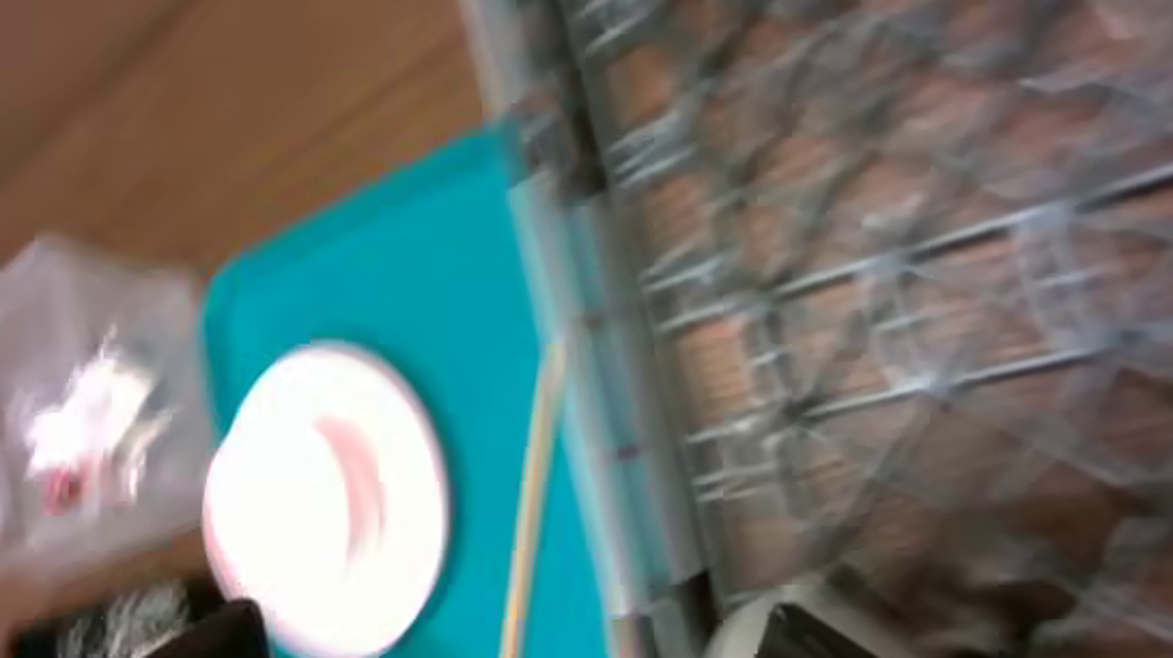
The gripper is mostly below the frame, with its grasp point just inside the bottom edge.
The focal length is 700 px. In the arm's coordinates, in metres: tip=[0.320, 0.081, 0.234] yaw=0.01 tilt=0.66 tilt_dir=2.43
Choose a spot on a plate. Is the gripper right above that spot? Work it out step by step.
Plate: at (328, 499)
Going straight down, the gripper lands at: (793, 462)
Error right in the picture ≈ -0.236 m
Error up in the picture ≈ -0.033 m
Picture right, in the arm's axes = (cos(yaw), sin(yaw)) = (cos(0.01), sin(0.01)) = (1.000, 0.010)
Picture up, in the arm's axes = (-sin(yaw), cos(yaw)) = (-0.010, 1.000)
Move = error right × picture right + error up × picture up = -0.236 × (1.000, 0.010) + (-0.033) × (-0.010, 1.000) = (-0.236, -0.035) m
Target = tip + move = (0.320, 0.081) + (-0.236, -0.035) = (0.084, 0.046) m
Distance to move = √((-0.236)² + (-0.035)²) = 0.239 m
Lined up (within 0.02 m)? 0.239 ≥ 0.02, so no
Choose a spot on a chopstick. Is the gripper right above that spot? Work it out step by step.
Chopstick: at (528, 517)
Going straight down, the gripper lands at: (793, 462)
Error right in the picture ≈ -0.131 m
Error up in the picture ≈ -0.038 m
Picture right, in the arm's axes = (cos(yaw), sin(yaw)) = (cos(0.01), sin(0.01)) = (1.000, 0.010)
Picture up, in the arm's axes = (-sin(yaw), cos(yaw)) = (-0.010, 1.000)
Move = error right × picture right + error up × picture up = -0.131 × (1.000, 0.010) + (-0.038) × (-0.010, 1.000) = (-0.131, -0.039) m
Target = tip + move = (0.320, 0.081) + (-0.131, -0.039) = (0.189, 0.042) m
Distance to move = √((-0.131)² + (-0.039)²) = 0.137 m
Lined up (within 0.02 m)? 0.137 ≥ 0.02, so no
